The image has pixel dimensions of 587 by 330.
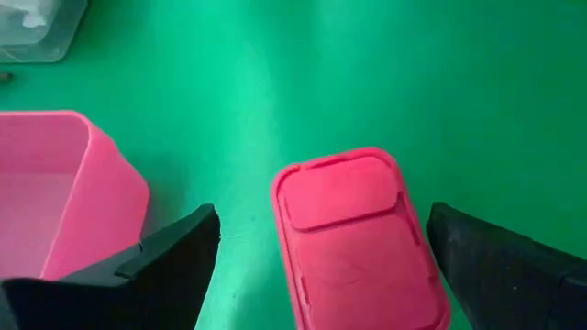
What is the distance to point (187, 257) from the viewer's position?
3.10 inches

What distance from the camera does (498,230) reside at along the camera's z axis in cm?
8.0

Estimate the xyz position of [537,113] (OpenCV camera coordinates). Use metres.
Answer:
(0.172, -0.039, 0.210)

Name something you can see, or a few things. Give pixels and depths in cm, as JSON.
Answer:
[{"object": "pink-lidded spice tin", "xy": [353, 240], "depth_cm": 10.3}]

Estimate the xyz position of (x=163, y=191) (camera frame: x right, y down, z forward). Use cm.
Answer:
(-9.3, 1.6, 20.9)

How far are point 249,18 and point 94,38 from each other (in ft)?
0.484

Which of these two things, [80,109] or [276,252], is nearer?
[276,252]

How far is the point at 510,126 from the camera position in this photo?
0.208m

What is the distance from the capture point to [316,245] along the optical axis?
0.341 ft

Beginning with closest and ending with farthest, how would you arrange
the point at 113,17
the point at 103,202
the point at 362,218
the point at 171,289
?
the point at 171,289
the point at 362,218
the point at 103,202
the point at 113,17

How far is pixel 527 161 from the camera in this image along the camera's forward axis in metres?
0.198

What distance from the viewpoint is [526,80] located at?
220mm

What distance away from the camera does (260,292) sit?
0.590 feet

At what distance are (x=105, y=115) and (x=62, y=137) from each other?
7.6 cm

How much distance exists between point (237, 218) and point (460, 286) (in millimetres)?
143

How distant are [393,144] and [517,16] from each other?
0.163m

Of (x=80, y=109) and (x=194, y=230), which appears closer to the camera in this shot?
(x=194, y=230)

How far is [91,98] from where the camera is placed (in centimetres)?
24.6
